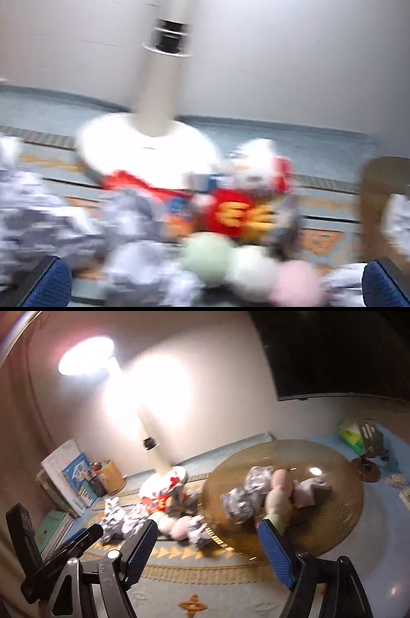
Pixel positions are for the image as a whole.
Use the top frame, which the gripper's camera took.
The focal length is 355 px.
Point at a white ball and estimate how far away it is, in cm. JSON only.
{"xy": [255, 271], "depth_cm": 25.0}
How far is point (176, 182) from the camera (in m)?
0.342
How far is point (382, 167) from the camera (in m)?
0.378
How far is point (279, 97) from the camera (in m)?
0.485
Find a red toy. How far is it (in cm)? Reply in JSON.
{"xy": [241, 217], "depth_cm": 28.0}
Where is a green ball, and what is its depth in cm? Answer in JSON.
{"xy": [210, 254], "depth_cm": 25.2}
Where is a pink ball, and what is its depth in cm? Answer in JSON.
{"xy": [299, 288], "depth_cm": 24.7}
